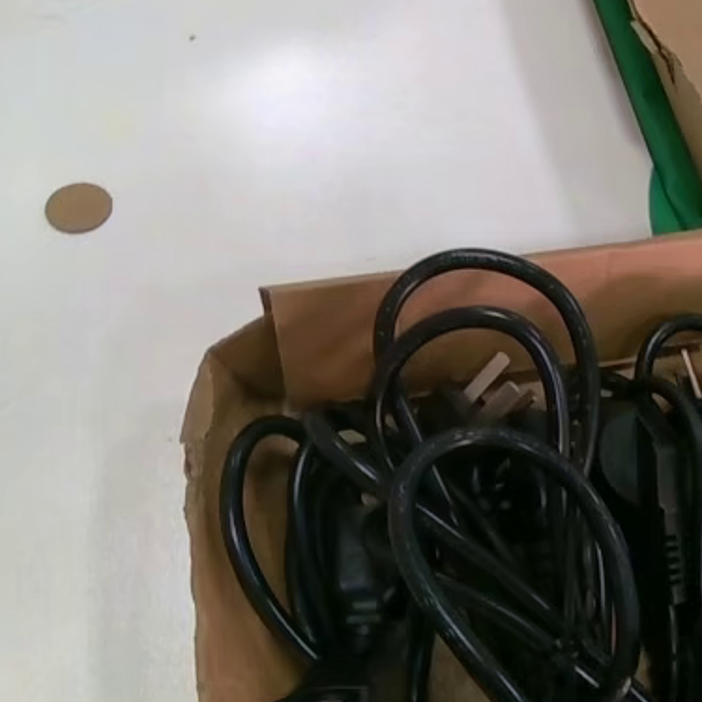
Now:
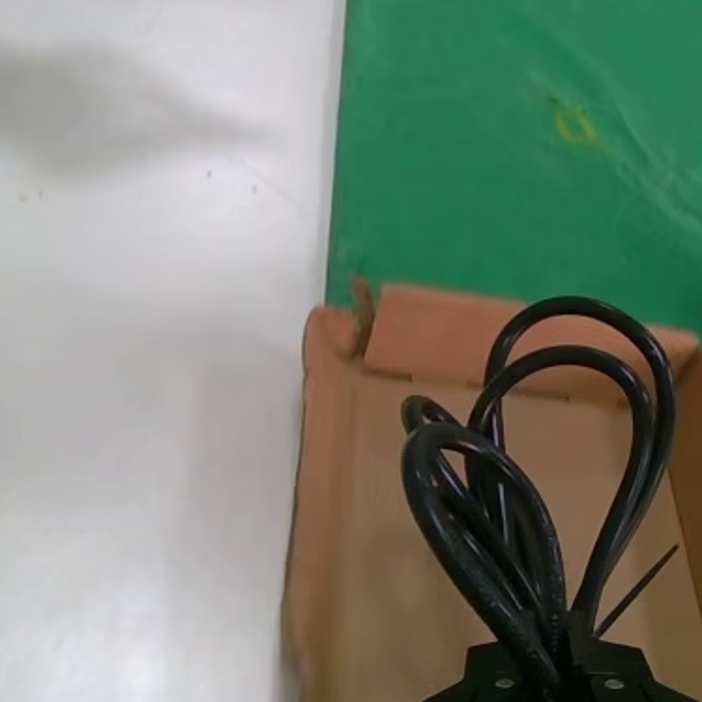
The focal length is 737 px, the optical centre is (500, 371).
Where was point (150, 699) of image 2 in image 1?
[538, 137]
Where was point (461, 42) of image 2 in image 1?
out of view
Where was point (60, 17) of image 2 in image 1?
out of view
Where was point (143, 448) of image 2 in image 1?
out of view
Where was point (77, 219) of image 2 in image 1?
out of view
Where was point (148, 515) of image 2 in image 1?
[485, 33]
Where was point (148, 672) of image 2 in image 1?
[530, 124]
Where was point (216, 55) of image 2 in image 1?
out of view
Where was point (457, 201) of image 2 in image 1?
out of view
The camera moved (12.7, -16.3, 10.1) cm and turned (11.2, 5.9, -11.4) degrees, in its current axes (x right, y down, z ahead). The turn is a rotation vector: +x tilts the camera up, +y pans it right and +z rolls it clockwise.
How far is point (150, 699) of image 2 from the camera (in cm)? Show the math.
In image 1: (538, 137)
Lens distortion: small
Corrected for the turn = (538, 137) rotated by (-11.2, -5.9, 11.4) degrees = (492, 292)
Parallax in y = 292 − 699 = -407 px
Pixels from centre = 292 − 371 = -79 px
Depth = (focal length × move down − pixels from centre × move ahead) / parallax = (737 × (-16.3) − (-79) × 10.1) / (-407) = (-12013.1 − (-797.9)) / (-407) = -11215.2 / (-407) = 27.6 cm
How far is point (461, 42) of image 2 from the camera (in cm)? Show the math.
In image 1: out of view, so can't triangulate
Depth by eye ≈ 56.8 cm
